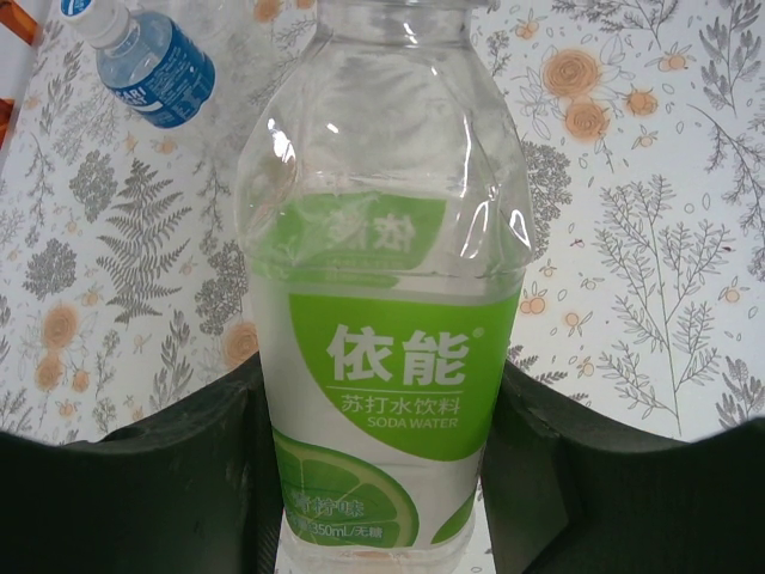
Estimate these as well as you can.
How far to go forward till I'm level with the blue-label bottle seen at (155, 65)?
Close to 8.7 inches.

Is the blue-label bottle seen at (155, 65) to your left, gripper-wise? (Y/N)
Y

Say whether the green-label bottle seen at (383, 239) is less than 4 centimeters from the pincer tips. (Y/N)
N

